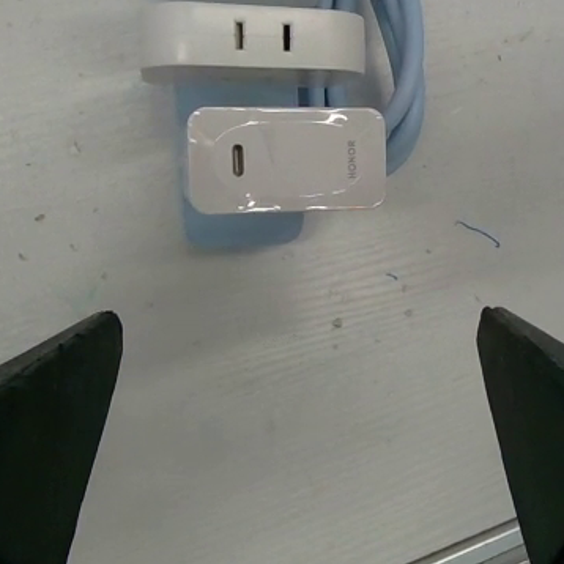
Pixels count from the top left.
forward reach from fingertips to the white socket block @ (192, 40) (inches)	2
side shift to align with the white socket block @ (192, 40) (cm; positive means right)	-3
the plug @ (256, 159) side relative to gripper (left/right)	left
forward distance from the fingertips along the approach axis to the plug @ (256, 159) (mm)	41
